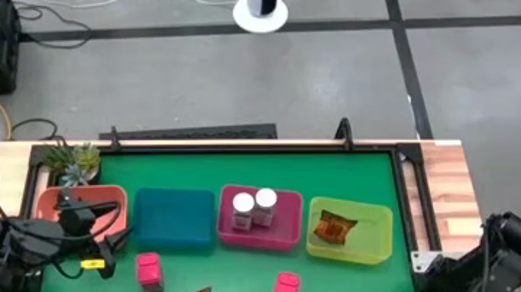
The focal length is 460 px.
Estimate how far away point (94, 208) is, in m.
0.851
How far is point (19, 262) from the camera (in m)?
0.762
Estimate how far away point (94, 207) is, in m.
0.849
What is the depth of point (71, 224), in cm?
76.8
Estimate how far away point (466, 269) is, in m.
0.813
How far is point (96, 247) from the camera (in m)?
0.819
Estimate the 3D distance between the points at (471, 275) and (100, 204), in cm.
68.3
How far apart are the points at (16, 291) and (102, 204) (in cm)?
25.7
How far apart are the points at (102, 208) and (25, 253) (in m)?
0.192
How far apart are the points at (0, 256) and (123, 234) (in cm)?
20.7
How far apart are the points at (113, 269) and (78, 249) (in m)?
0.073
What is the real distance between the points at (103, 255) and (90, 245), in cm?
4.5
